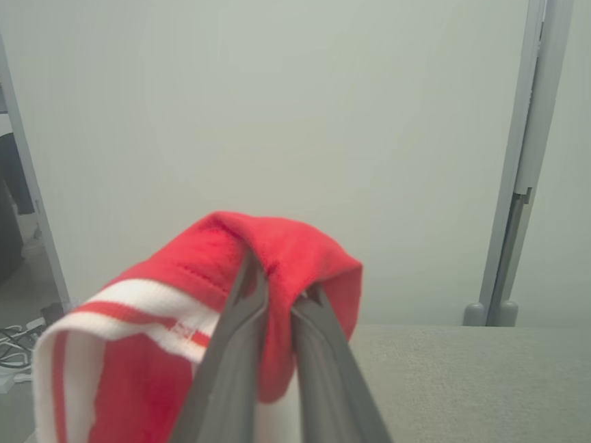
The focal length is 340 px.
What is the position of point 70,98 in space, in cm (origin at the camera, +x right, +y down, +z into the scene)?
(-43.5, -23.9, 62.9)

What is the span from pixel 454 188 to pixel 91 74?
28.88 inches

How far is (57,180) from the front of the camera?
2.232ft

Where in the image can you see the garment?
(165, 310)

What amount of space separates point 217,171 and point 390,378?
0.486 m

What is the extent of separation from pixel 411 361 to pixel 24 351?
1.150m

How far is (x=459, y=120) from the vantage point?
2.096 ft

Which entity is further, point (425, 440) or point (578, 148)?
point (578, 148)

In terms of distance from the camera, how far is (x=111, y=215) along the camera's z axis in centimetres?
70.8

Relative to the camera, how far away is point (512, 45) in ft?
1.956

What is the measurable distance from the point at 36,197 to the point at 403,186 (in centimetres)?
76.8

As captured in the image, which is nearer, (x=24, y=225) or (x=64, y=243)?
(x=64, y=243)

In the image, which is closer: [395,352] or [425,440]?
[425,440]

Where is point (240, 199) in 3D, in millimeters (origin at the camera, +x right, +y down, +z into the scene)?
(-114, -45, 695)

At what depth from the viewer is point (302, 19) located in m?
0.590

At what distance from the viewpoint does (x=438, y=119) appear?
2.095 ft

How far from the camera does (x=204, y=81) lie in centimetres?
62.3

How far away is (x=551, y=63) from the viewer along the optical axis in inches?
23.88
